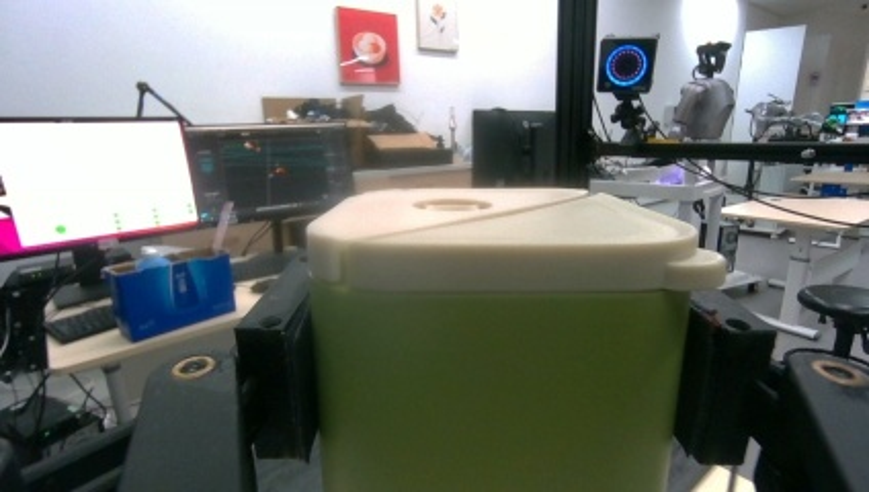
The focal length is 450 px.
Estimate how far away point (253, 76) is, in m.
2.743
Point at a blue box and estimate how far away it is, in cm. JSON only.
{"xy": [177, 294], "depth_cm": 106.0}
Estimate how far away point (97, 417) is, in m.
1.249
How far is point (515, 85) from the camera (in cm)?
382.0
